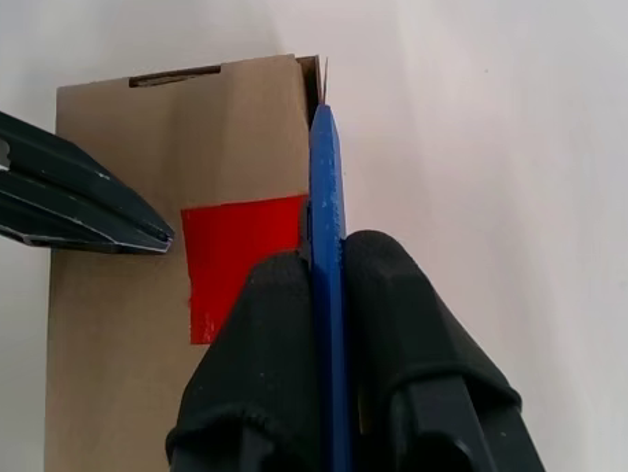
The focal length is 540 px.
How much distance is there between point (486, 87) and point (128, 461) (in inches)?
8.35

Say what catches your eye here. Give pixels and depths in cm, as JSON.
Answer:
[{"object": "blue cutter", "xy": [325, 185], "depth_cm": 9.3}]

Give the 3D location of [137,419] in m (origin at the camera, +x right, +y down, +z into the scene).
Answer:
(-0.051, 0.053, 0.157)

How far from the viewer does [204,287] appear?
6.49 inches

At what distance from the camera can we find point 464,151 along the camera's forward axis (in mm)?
243

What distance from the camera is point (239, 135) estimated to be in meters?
0.181

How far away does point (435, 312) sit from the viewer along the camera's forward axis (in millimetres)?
68

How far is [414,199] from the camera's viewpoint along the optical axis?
240mm

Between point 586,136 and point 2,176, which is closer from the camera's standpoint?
point 2,176

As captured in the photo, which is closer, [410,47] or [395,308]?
[395,308]

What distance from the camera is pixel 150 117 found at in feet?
0.610

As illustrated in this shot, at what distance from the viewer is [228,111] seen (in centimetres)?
18.4

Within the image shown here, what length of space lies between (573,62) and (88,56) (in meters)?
0.241

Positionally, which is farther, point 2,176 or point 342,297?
point 2,176

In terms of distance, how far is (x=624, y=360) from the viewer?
0.712ft

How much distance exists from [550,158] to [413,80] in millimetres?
72

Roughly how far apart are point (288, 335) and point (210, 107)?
13.5 centimetres

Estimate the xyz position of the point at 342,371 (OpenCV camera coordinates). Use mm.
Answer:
(4, 17, 69)
